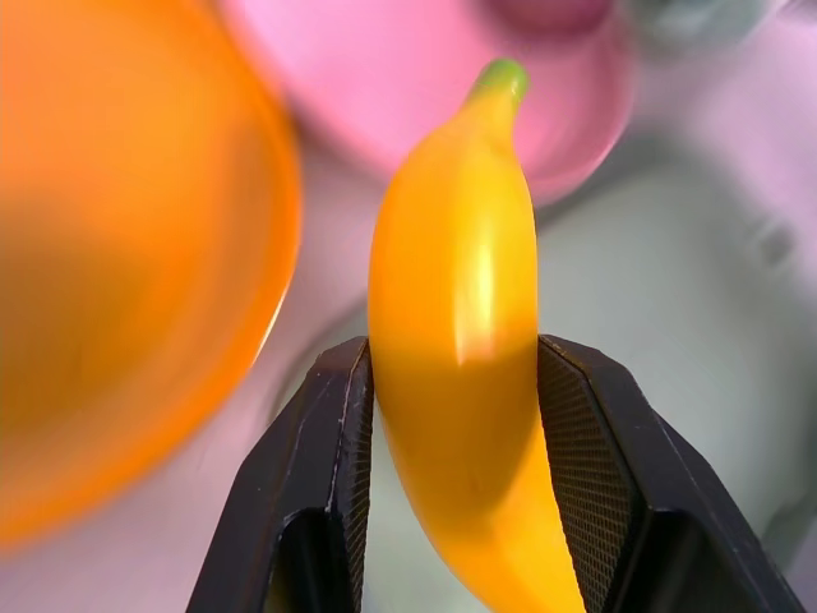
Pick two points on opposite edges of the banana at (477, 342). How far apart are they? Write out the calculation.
Actual size: about 3.2 cm
Endpoints: (372, 353), (536, 336)
Size in pixels = sqrt((536 - 372)^2 + (353 - 336)^2) = 165 px
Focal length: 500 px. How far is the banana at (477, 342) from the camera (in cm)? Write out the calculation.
Distance from the camera = focal length * actual size / size in pixels = 500 * 3.2 / 165 = 9.7 cm
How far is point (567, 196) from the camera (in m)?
0.229
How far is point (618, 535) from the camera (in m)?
0.064
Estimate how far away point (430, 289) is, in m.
0.093
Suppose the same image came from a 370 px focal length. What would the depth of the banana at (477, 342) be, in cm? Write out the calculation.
Distance from the camera = focal length * actual size / size in pixels = 370 * 3.2 / 165 = 7.2 cm
